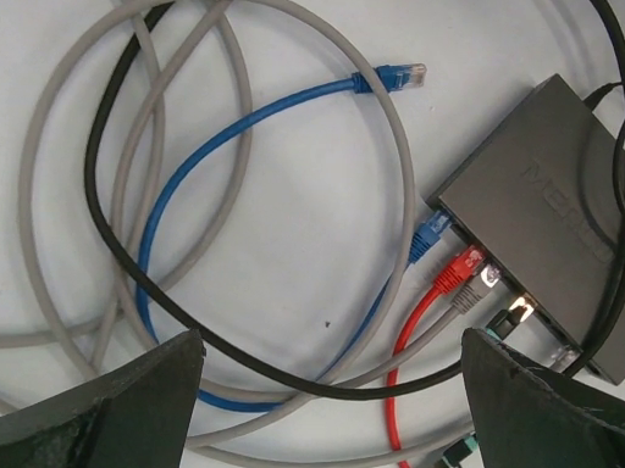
The Euclidean distance from the gripper fingertips to the red plug at <459, 268> is 5.9 inches.
Compared with the fingertips, the blue plug at <431, 238> sits off to the side by 2.3 inches right.
The grey plug at <484, 284> is positioned to the gripper's right.
In the gripper's forward direction, the gap from the tips to the blue plug at <431, 238> measures 4.4 inches.
The camera depth at the grey plug at <484, 284> is 10.9 inches.
